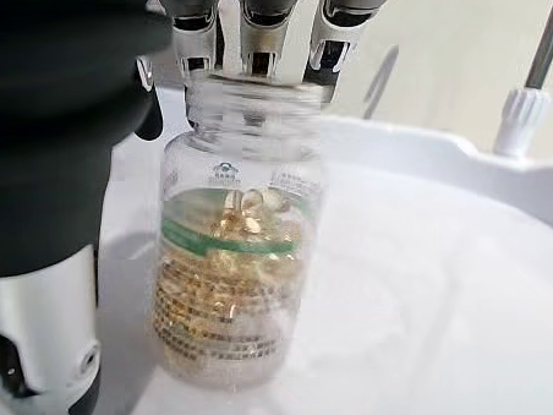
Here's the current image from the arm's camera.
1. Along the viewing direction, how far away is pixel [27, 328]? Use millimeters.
It's about 52 millimeters away.
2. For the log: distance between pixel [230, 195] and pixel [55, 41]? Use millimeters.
approx 69 millimeters
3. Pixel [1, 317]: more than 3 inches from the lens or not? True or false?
False
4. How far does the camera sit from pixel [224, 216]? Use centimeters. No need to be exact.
Approximately 10 centimeters.
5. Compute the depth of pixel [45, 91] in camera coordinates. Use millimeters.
Pixel [45, 91] sits about 38 millimeters away.
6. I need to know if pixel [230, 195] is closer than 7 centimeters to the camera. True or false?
False
